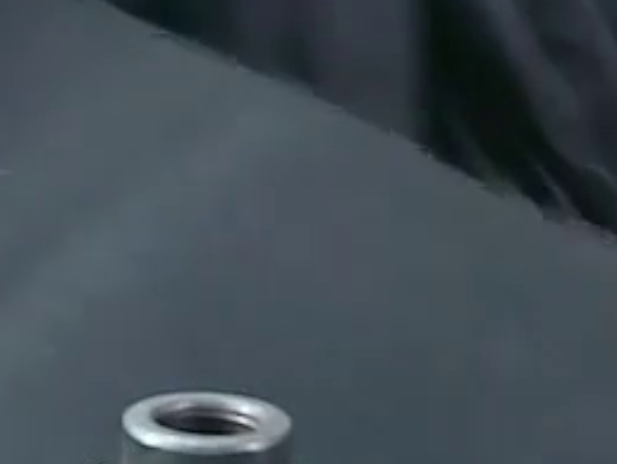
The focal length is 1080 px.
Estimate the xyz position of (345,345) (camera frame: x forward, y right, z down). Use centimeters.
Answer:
(43.1, 1.5, 4.6)

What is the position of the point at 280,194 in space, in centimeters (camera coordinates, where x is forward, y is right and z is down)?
(50.7, -1.3, -1.7)

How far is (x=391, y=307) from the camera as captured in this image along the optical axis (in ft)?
1.491

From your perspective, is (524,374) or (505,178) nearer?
(524,374)

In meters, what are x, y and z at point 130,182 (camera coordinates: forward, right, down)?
(0.494, -0.081, -0.022)

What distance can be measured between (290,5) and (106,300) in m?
0.394

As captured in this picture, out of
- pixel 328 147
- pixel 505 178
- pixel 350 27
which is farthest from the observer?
pixel 505 178

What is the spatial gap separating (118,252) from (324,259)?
0.089 meters

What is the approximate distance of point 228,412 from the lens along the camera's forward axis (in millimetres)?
134

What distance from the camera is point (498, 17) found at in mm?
882

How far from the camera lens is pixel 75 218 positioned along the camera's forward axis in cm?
46.7

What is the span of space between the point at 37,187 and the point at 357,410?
0.595 ft

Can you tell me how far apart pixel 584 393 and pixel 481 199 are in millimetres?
130

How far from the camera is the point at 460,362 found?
1.427 feet

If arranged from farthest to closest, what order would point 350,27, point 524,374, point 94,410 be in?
point 350,27, point 524,374, point 94,410

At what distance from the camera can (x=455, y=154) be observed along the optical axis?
963 mm

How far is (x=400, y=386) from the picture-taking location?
1.369 ft

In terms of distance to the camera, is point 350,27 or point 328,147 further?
point 350,27

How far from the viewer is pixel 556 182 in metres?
0.956

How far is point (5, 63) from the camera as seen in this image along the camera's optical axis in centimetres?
56.1

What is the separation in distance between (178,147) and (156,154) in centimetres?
1.2

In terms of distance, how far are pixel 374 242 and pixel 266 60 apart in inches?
12.74
